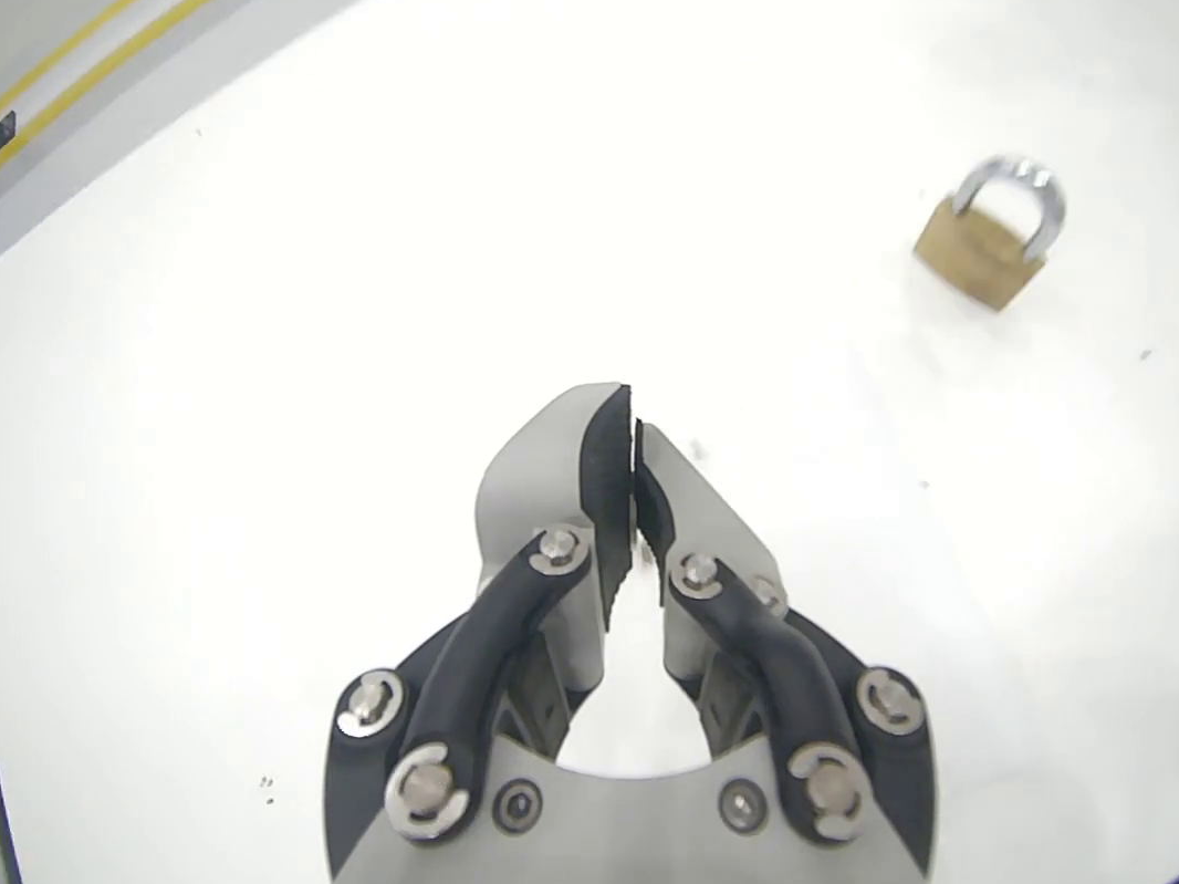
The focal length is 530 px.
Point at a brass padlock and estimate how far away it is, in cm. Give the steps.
Pixel: (969, 247)
Edge pixels: (948, 282), (1050, 170)
Size in the image = √((1050 - 948)² + (282 - 170)²) = 151 px
Real size ≈ 5.4 cm
Distance = focal length · real size / size in the image = 530 · 5.4 / 151 = 19.0 cm
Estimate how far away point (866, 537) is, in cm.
20.3
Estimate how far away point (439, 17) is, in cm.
31.2
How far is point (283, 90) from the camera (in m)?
0.319
